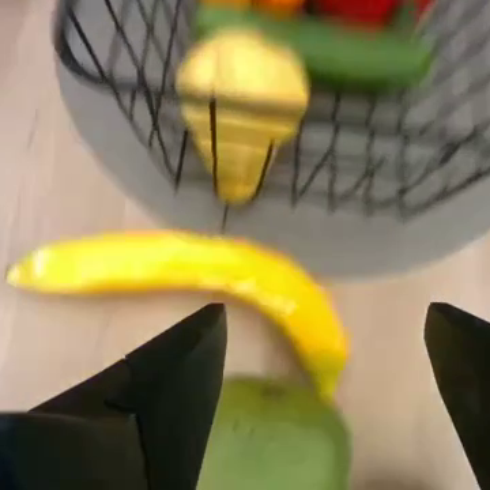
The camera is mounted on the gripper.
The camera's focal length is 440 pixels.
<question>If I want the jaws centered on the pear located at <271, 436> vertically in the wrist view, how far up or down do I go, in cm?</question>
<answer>down 9 cm</answer>
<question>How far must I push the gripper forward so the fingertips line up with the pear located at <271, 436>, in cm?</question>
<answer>6 cm</answer>
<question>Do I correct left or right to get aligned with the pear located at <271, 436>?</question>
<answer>left</answer>
